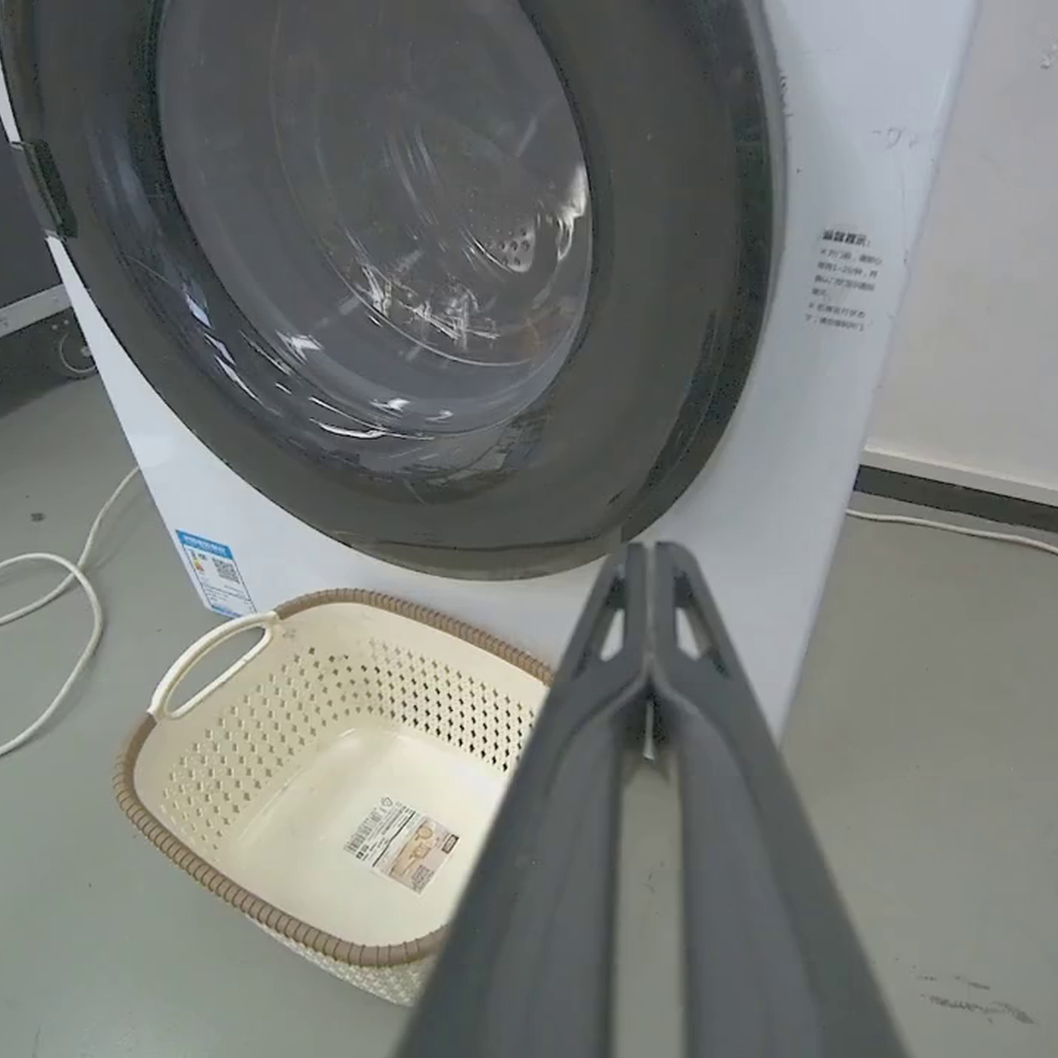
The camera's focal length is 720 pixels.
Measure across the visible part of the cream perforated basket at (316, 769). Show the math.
True size ~ 26.0 cm
Endpoints: (251, 918), (393, 598)
Size in the image = sqrt((393 - 251)**2 + (918 - 598)**2) = 350 px
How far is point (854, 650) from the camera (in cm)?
79.1
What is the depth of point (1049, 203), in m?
0.74
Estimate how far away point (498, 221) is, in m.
0.43
